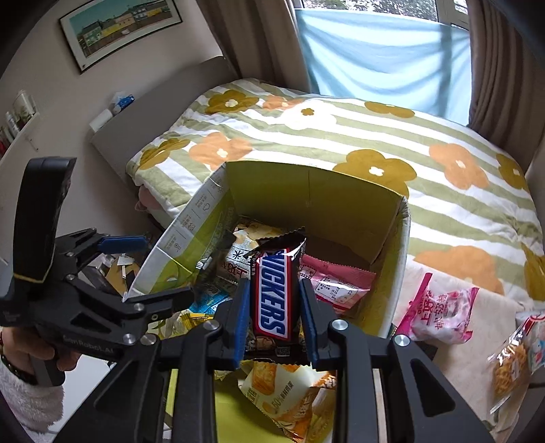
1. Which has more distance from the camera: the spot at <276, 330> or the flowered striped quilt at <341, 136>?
Farther: the flowered striped quilt at <341, 136>
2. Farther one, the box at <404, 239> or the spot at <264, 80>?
Probably the spot at <264, 80>.
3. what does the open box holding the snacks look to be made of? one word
cardboard
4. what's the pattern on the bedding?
big flowers over stripes
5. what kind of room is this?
It's a bedroom with a bed next to a curtained window.
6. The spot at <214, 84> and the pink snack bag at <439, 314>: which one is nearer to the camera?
Going with the pink snack bag at <439, 314>.
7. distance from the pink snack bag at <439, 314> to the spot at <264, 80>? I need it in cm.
Straight line: 161.1 centimetres.
